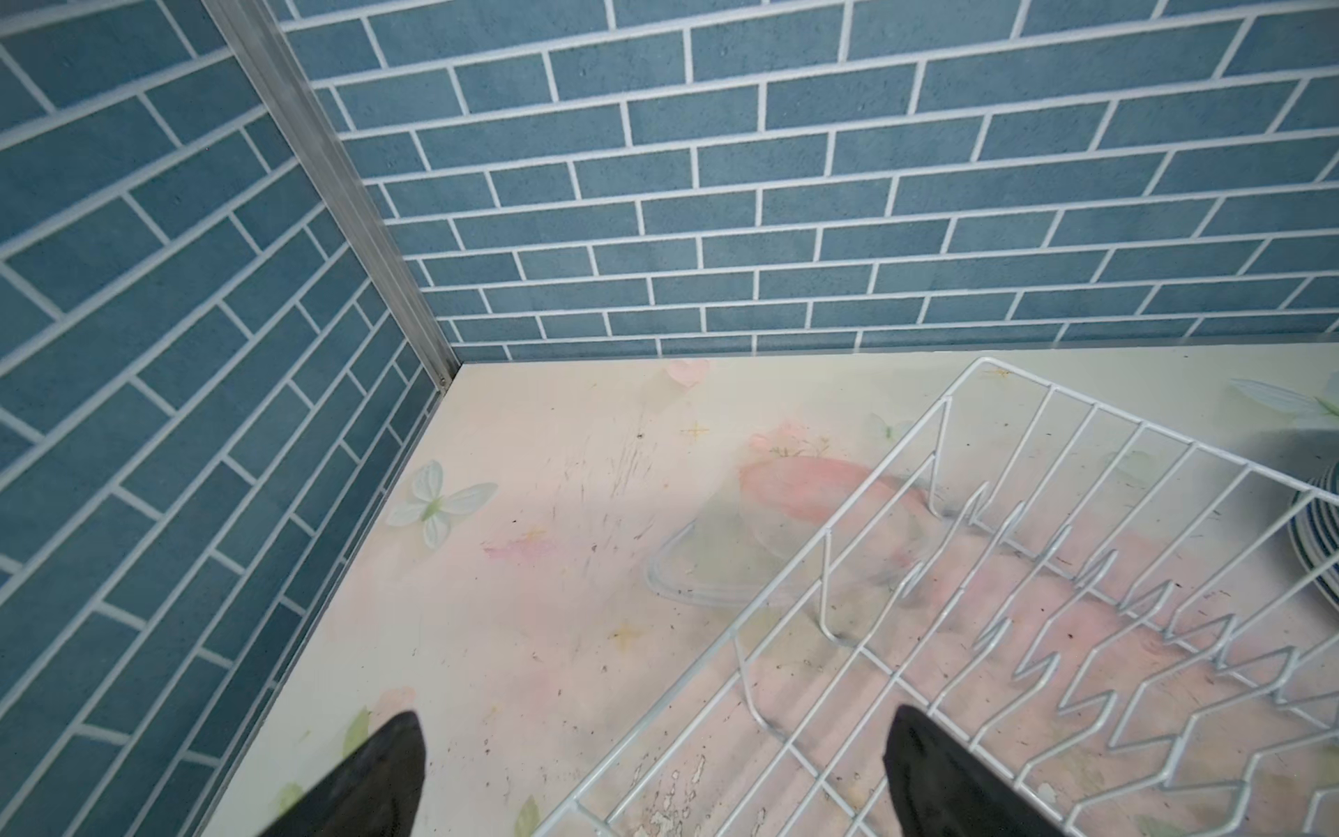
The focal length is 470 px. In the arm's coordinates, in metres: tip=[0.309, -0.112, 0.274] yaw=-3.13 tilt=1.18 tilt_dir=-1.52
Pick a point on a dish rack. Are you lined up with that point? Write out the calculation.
Dish rack: pixel (1099, 620)
Going straight down, the gripper lands: below the image
Gap right in the image ≈ 0.309 m
Gap up in the image ≈ 0.114 m
Image right, in the arm's axes = (cos(yaw), sin(yaw)) = (cos(-3.13), sin(-3.13)) = (-1.000, -0.012)
Image up, in the arm's axes = (-sin(yaw), cos(yaw)) = (0.012, -1.000)
Move = gap right · image right + gap up · image up = 0.309 · (-1.000, -0.012) + 0.114 · (0.012, -1.000) = (-0.308, -0.118) m
New position = tip + move = (0.309, -0.112) + (-0.308, -0.118) = (0.001, -0.230) m
Length of the move = √((-0.308)² + (-0.118)²) = 0.330 m
Lined up (within 0.02 m)? 0.330 ≥ 0.02, so no
